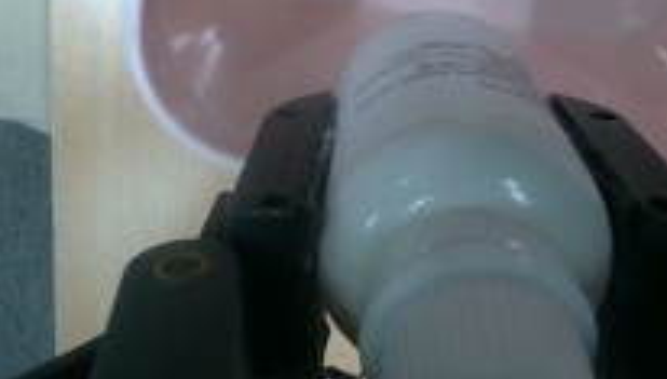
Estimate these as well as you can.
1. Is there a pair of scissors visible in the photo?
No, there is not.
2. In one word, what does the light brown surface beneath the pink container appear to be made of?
Wood
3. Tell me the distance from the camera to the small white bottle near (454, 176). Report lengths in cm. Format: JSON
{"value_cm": 7.3}
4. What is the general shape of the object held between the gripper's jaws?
It is roughly cylindrical, with rounded shoulders and a narrower neck.
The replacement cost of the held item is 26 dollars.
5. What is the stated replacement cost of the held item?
26 dollars
